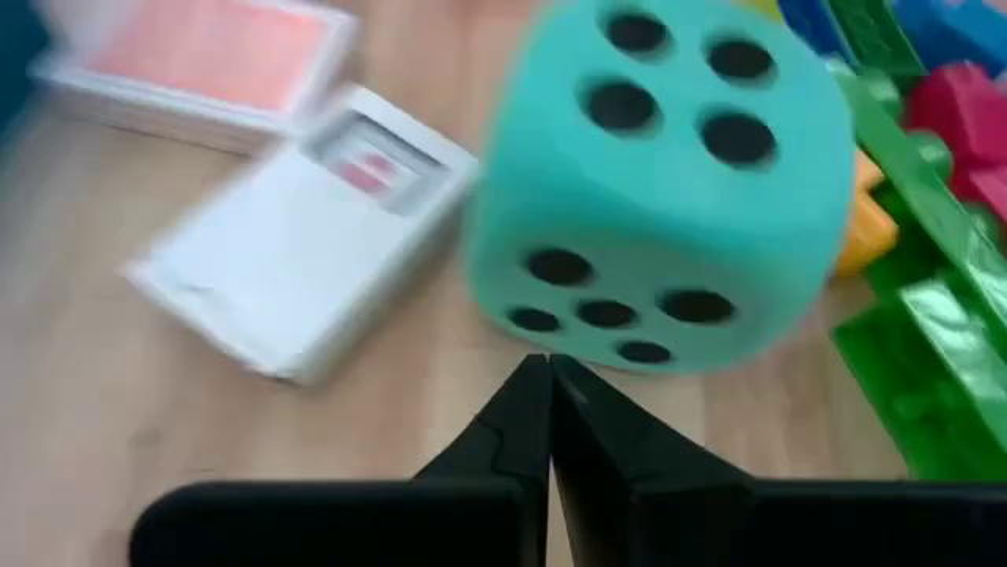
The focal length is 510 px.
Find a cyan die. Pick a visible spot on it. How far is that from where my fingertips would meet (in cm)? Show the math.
Where the fingertips would meet: at (554, 377), depth: about 11.0 cm
Cyan die: at (658, 211), depth: about 9.8 cm
Forward = object depth - fingertip depth = 9.8 - 11.0 = -1.2 cm
Right of the fingertips: about 1.9 cm
Down from the fingertips: about -3.4 cm
Straight-line distance = sqrt(forward^2 + right^2 + down^2) = sqrt((-1.2)^2 + 1.9^2 + (-3.4)^2) = 4.1 cm
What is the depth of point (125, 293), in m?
0.163
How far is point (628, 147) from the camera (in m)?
0.103
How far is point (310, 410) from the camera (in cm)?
15.3
